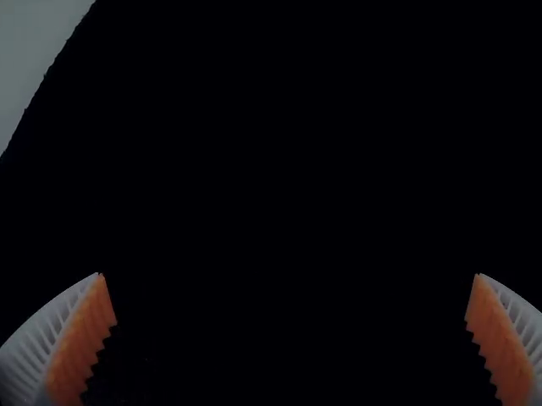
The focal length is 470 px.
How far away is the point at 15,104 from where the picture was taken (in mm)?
298

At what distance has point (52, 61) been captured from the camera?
1.055 feet

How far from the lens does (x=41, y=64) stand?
319 millimetres

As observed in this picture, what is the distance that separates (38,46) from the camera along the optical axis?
33.0 centimetres

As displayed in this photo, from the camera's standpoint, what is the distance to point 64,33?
0.34 metres

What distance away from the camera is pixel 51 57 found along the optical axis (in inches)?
12.72

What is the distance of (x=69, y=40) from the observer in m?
0.32

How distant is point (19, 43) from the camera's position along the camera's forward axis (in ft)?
1.09

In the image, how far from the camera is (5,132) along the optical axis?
0.934ft
